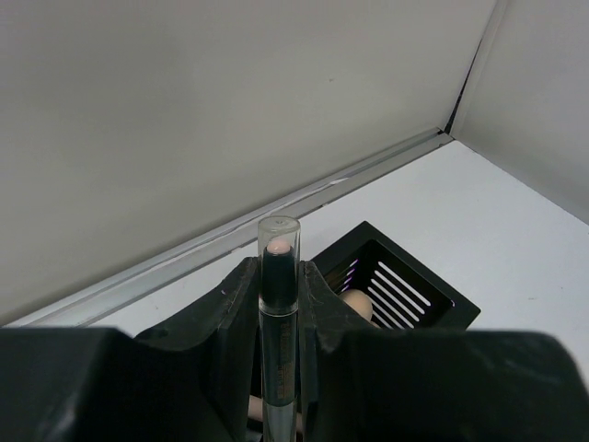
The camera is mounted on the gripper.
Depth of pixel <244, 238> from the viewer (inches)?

Approx. 17.5 in.

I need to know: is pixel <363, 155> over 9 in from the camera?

Yes.

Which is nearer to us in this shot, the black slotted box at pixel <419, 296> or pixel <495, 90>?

The black slotted box at pixel <419, 296>.

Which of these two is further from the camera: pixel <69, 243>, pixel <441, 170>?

Pixel <441, 170>.

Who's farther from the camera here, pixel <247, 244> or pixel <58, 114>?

Pixel <247, 244>.

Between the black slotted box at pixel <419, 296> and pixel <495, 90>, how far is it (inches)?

Approx. 18.3 in.

